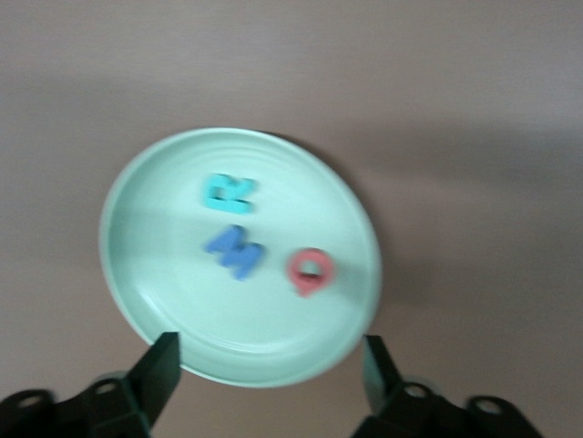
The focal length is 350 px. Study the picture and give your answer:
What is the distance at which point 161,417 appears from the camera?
1.119ft

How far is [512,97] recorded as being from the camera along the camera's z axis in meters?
0.214

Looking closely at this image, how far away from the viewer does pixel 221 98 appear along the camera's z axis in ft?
0.785

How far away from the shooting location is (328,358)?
0.262 meters

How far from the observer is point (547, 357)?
0.864ft

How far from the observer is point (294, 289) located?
0.884 ft

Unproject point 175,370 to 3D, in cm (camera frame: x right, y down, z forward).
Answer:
(-5.0, 6.2, 14.7)

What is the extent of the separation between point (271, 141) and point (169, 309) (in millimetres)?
165

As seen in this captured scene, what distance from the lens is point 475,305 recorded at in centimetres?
25.9

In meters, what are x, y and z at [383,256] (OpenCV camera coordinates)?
(0.065, 0.025, 0.257)

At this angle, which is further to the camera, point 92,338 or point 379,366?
point 92,338

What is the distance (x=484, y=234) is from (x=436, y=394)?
16.5 centimetres

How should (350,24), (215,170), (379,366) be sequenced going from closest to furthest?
(379,366)
(350,24)
(215,170)

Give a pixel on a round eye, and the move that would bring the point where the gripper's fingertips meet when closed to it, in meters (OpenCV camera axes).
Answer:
(310,270), offset (0.022, -0.027, 0.099)

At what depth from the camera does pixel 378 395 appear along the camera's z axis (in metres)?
0.125

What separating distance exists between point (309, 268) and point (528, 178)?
15.8cm

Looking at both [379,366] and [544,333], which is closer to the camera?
[379,366]

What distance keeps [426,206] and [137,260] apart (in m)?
0.220
